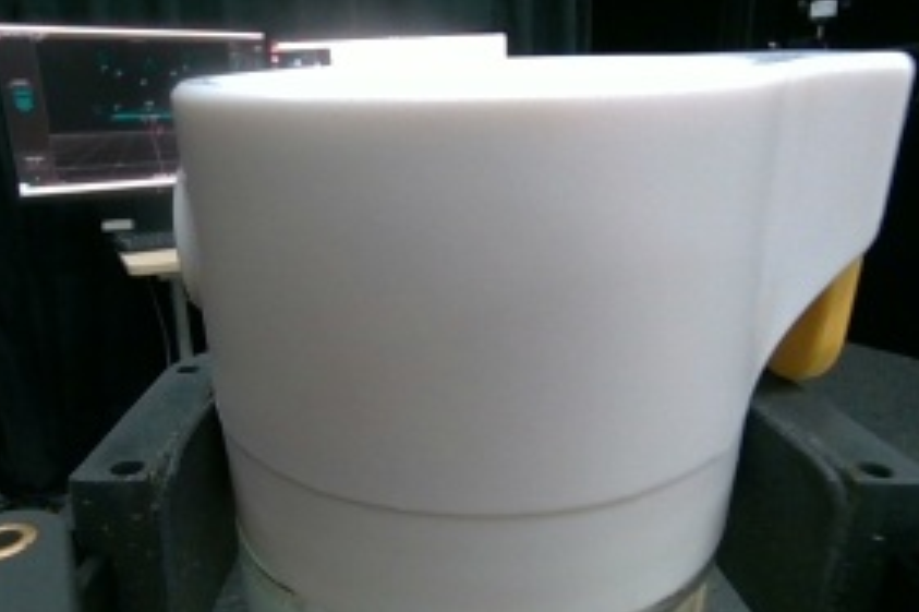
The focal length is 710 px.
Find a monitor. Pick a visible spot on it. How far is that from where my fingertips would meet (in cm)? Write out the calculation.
Where the fingertips would meet: at (453, 405), depth ≈ 11.4 cm
Monitor: at (86, 76), depth ≈ 154.2 cm
Forward = object depth - fingertip depth = 154.2 - 11.4 = 142.8 cm
Right of the fingertips ≈ -67.9 cm
Down from the fingertips ≈ -62.2 cm
Total distance = √(forward² + right² + down²) = √(142.8² + (-67.9)² + (-62.2)²) = 169.9 cm
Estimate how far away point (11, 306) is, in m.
1.810
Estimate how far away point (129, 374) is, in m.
1.976
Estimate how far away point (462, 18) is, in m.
2.167
